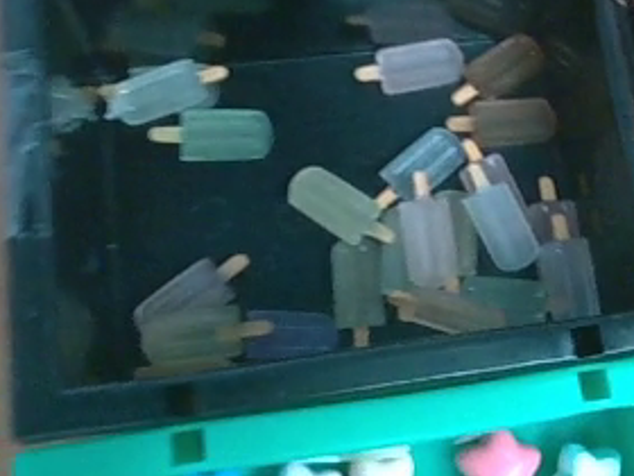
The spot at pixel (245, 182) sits 0.277 metres from the camera.
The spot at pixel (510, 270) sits 0.270 metres from the camera.
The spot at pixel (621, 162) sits 0.245 metres from the camera.
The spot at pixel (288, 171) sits 0.279 metres from the camera.
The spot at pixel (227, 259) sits 0.272 metres from the camera.
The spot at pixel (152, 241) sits 0.272 metres from the camera.
